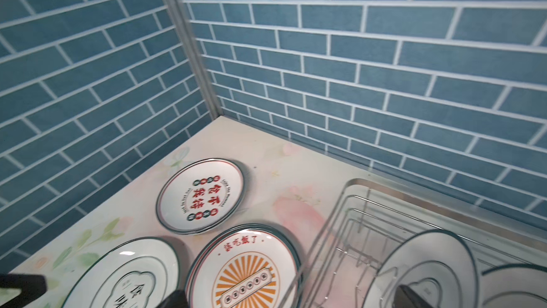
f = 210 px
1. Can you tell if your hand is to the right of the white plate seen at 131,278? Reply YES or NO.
YES
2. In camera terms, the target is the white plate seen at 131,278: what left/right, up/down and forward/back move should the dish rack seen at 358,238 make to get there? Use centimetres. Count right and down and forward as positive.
(-43.0, 7.2, -0.2)
